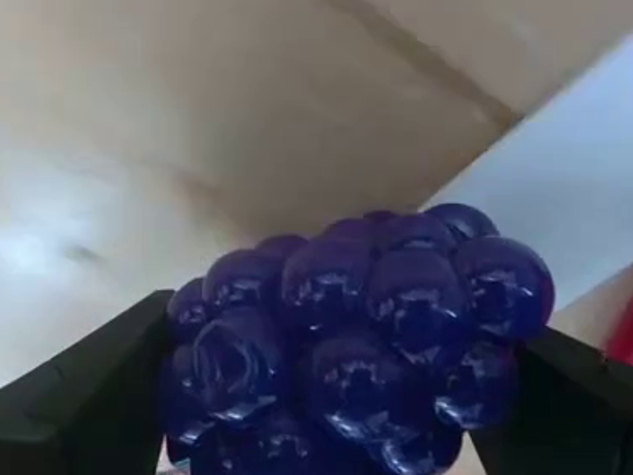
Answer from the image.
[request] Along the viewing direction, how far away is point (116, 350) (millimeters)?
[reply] 75
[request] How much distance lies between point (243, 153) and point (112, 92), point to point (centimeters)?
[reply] 3
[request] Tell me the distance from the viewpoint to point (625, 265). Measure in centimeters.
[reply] 11
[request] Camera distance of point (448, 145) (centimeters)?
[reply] 10
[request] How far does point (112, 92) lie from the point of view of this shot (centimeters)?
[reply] 9
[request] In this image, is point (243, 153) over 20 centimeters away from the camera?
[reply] No
